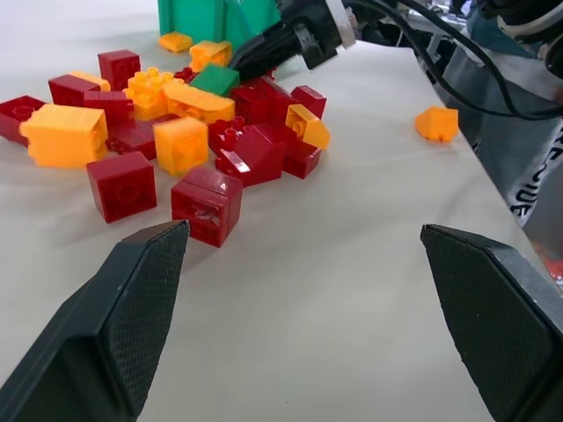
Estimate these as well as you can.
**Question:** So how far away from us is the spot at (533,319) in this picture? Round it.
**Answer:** Estimated at 6 cm.

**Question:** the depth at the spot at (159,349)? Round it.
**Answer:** Looks like 8 cm.

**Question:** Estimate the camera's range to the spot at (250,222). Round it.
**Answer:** 23 cm or so.

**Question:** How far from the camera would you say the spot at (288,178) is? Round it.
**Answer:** Around 28 cm.

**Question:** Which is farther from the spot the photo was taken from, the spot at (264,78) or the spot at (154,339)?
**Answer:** Farther: the spot at (264,78)

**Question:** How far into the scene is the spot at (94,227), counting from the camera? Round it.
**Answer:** 21 cm, roughly.

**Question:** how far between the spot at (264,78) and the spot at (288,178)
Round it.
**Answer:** Approximately 12 cm.

